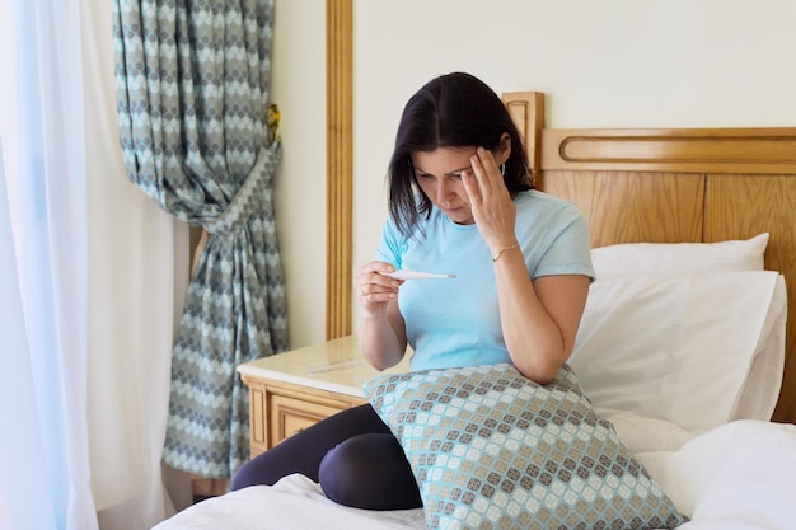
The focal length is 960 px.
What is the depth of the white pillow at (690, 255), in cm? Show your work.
Edges: (593, 265), (765, 250)
Actual size ≈ 37.9 cm
Apparent size = sqrt((765 - 593)^2 + (265 - 250)^2) = 173 px
Distance from the camera = focal length * actual size / apparent size = 960 * 37.9 / 173 = 210.3 cm
